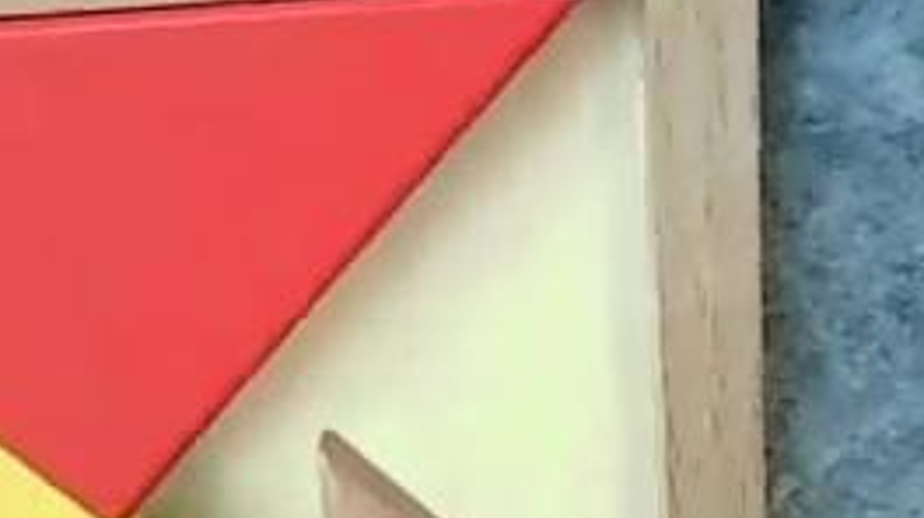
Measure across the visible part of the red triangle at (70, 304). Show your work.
Actual span ≈ 4.7 cm
Opposite edges: (51, 18), (85, 507)
Span in pixels = √((85 - 51)² + (507 - 18)²) = 490 px
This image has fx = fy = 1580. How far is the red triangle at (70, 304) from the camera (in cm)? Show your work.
Distance = focal length · actual span / span in pixels = 1580 · 4.7 / 490 = 15.2 cm
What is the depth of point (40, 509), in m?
0.16
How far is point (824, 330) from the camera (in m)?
0.15
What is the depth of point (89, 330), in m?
0.15
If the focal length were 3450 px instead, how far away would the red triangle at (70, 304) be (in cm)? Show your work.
Distance = focal length · actual span / span in pixels = 3450 · 4.7 / 490 = 33.1 cm
